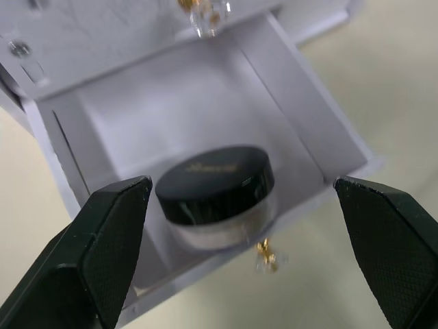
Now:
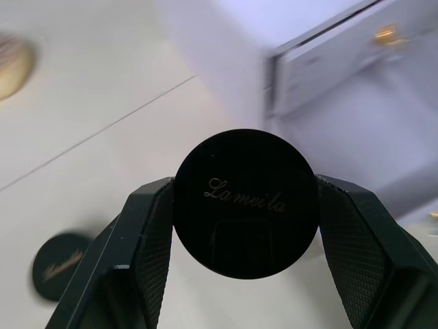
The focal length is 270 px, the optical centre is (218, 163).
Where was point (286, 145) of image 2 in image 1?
on the gripper
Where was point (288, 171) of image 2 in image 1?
moved
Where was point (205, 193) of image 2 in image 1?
moved
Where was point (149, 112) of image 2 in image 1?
out of view
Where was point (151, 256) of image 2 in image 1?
on the gripper
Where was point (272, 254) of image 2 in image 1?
on the gripper
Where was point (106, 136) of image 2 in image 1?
out of view
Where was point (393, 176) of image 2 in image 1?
hidden
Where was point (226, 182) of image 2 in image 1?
moved
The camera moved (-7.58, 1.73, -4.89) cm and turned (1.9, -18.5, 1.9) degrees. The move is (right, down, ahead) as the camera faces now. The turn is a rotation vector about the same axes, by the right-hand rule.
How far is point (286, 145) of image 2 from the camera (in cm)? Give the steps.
In image 1: it moves with the camera, so can't triangulate
Depth: about 9.2 cm
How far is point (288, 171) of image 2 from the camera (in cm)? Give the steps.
In image 1: it moved, so can't triangulate
Depth: about 9.1 cm
